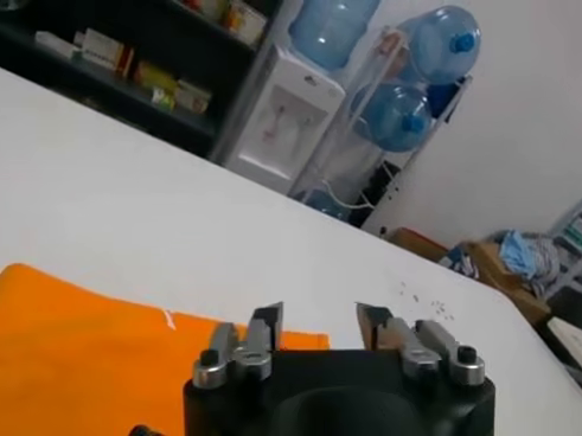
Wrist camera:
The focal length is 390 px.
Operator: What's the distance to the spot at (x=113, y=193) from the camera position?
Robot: about 0.42 m
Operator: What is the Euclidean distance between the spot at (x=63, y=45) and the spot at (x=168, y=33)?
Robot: about 0.40 m
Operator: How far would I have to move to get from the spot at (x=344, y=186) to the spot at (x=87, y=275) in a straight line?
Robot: about 1.85 m
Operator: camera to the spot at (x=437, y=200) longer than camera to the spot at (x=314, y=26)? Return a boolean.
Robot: true
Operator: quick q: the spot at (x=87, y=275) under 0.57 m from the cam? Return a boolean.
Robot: true
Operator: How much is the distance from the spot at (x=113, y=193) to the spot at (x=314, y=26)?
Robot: about 1.26 m
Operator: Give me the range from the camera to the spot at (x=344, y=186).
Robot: about 2.10 m
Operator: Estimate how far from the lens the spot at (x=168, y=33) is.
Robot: about 1.64 m
